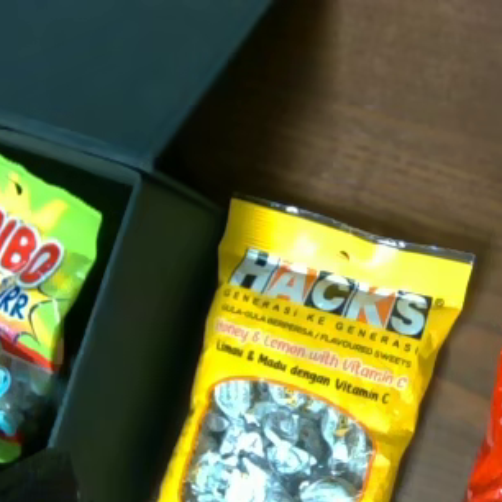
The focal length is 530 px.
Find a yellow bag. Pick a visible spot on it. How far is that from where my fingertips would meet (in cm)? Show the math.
Where the fingertips would meet: at (327, 488), depth: about 9.5 cm
Yellow bag: at (338, 302), depth: about 23.0 cm
Ahead = object depth - fingertip depth = 23.0 - 9.5 = 13.5 cm
Right of the fingertips: about 0.5 cm
Down from the fingertips: about -3.1 cm
Straight-line distance = sqrt(ahead^2 + right^2 + down^2) = sqrt(13.5^2 + 0.5^2 + (-3.1)^2) = 13.9 cm
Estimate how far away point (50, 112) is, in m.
0.202
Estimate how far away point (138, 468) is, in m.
0.253
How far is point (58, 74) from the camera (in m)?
0.211
